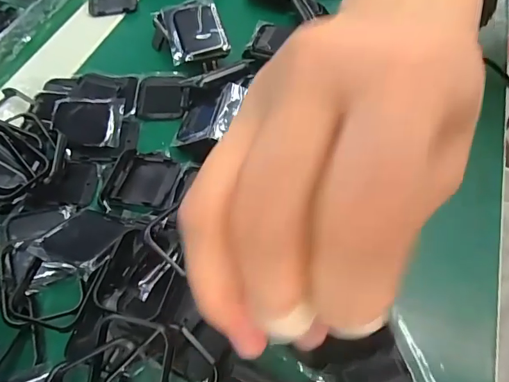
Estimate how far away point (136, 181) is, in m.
0.237
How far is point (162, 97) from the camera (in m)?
0.285
